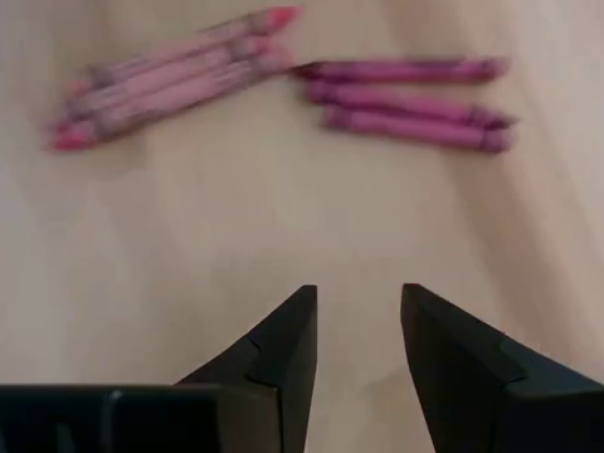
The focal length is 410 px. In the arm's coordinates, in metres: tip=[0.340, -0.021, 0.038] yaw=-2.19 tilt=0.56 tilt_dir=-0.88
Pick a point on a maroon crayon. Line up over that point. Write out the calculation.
Maroon crayon: at (477, 69)
Spot straight below the gripper: (335, 299)
Error right in the image ≈ 0.060 m
Error up in the image ≈ 0.097 m
Image right, in the arm's axes = (cos(yaw), sin(yaw)) = (cos(-2.19), sin(-2.19)) = (-0.580, -0.814)
Image up, in the arm's axes = (-sin(yaw), cos(yaw)) = (0.814, -0.580)
Move = error right × image right + error up × image up = 0.060 × (-0.580, -0.814) + 0.097 × (0.814, -0.580) = (0.044, -0.105) m
Goal = tip + move = (0.340, -0.021) + (0.044, -0.105) = (0.384, -0.126) m
Length of the move = √(0.044² + (-0.105)²) = 0.114 m
Lined up to begin with (within 0.02 m)? 0.114 ≥ 0.02, so no
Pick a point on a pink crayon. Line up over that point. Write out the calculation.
Pink crayon: at (111, 121)
Spot straight below the gripper: (335, 299)
Error right in the image ≈ -0.085 m
Error up in the image ≈ 0.064 m
Image right, in the arm's axes = (cos(yaw), sin(yaw)) = (cos(-2.19), sin(-2.19)) = (-0.580, -0.814)
Image up, in the arm's axes = (-sin(yaw), cos(yaw)) = (0.814, -0.580)
Move = error right × image right + error up × image up = -0.085 × (-0.580, -0.814) + 0.064 × (0.814, -0.580) = (0.101, 0.032) m
Goal = tip + move = (0.340, -0.021) + (0.101, 0.032) = (0.441, 0.011) m
Length of the move = √(0.101² + 0.032²) = 0.106 m
Lined up to begin with (within 0.02 m)? 0.106 ≥ 0.02, so no
